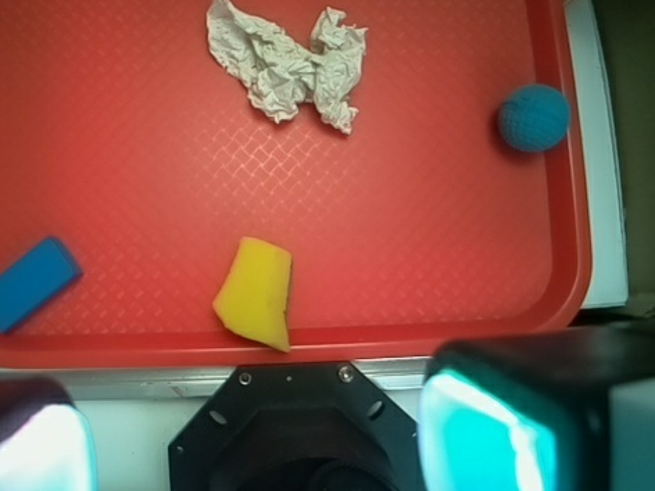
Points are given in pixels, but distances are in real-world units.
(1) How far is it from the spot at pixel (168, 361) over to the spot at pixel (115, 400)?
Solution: 46 millimetres
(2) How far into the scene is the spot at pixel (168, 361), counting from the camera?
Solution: 257 millimetres
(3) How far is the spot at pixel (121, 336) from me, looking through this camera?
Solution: 264 millimetres
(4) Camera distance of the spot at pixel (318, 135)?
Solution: 294 millimetres
